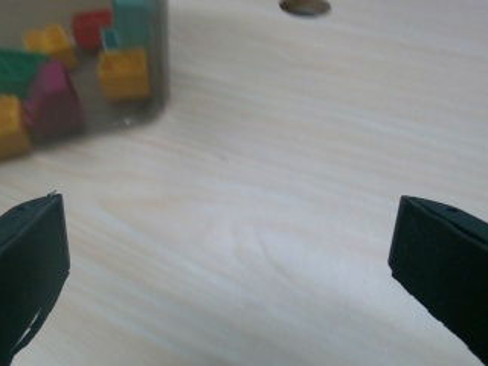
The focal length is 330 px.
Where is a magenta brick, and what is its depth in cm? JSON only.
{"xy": [54, 105], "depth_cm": 19.0}
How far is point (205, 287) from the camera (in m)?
0.158
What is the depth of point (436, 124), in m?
0.219
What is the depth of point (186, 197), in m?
0.190
